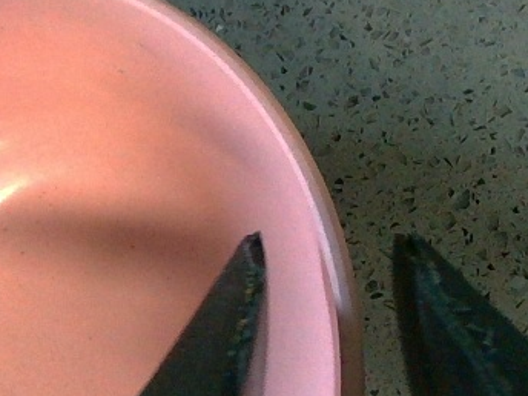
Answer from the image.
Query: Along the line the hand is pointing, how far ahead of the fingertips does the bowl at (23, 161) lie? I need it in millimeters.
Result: 45
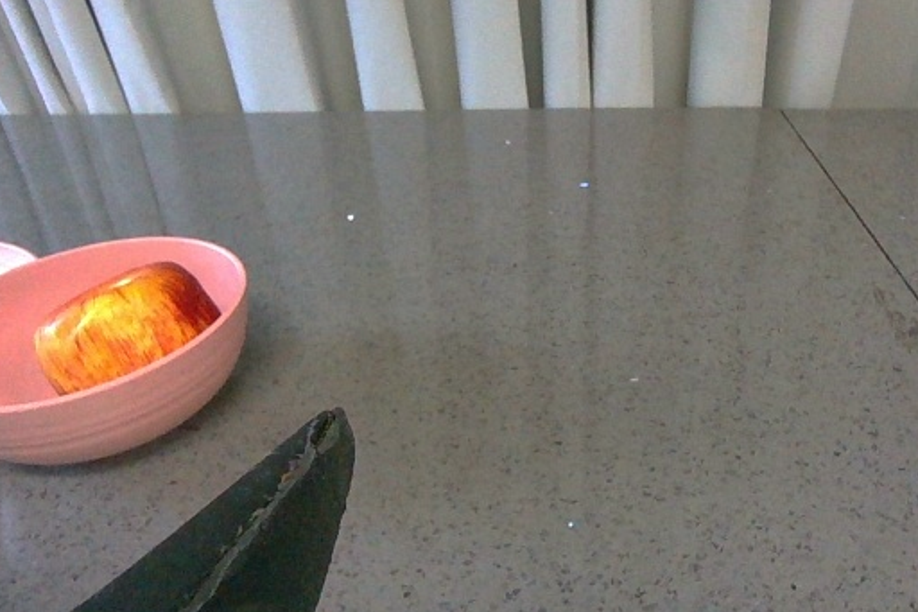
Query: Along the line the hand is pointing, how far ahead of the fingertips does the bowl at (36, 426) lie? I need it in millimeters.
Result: 110
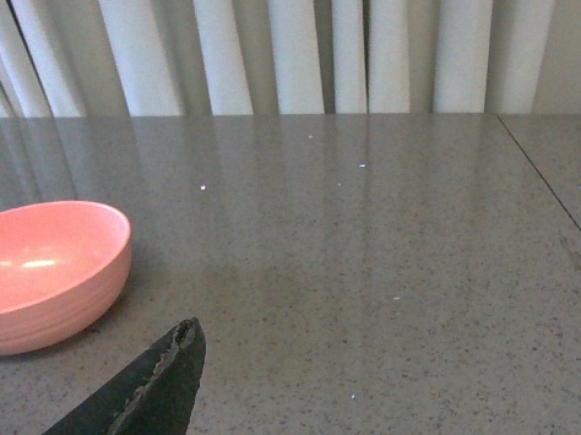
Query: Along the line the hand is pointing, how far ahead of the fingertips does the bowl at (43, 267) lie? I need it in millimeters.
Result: 213
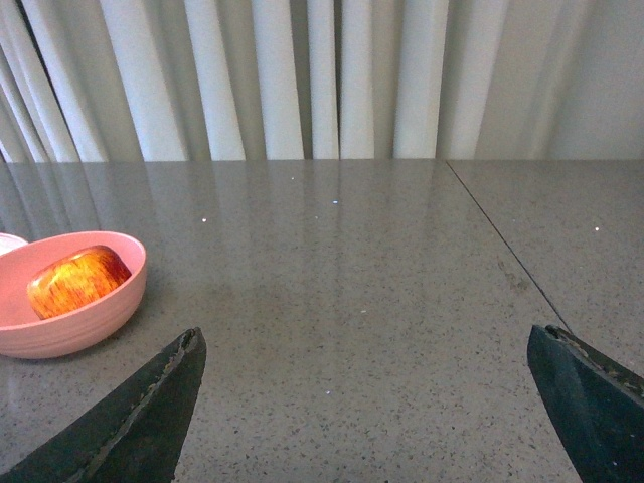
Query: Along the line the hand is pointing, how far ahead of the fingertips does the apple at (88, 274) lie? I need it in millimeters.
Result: 172
